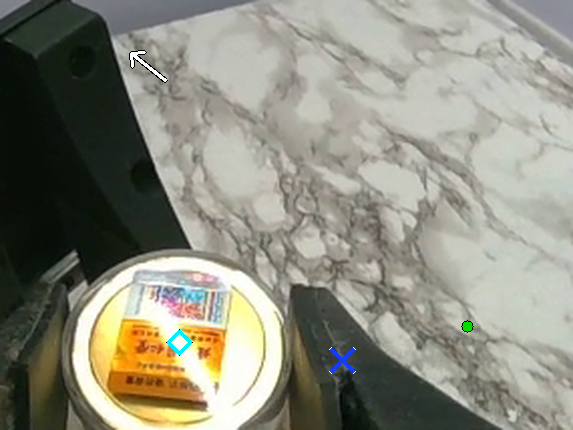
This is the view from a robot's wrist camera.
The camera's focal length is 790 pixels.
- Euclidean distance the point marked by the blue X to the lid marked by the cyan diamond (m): 0.038
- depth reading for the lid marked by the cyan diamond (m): 0.133
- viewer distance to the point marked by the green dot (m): 0.530
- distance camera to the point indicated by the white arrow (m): 0.691
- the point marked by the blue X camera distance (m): 0.105
